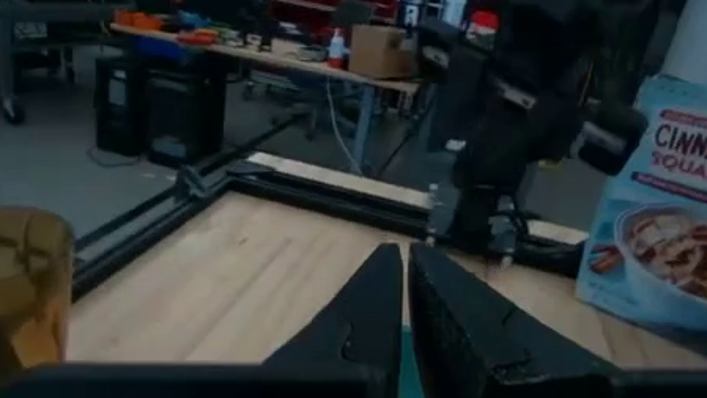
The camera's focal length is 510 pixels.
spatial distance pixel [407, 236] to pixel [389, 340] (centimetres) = 68.1
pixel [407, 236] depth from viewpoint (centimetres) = 74.3
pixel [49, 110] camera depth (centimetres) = 364.3
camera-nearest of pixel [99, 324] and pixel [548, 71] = pixel [548, 71]
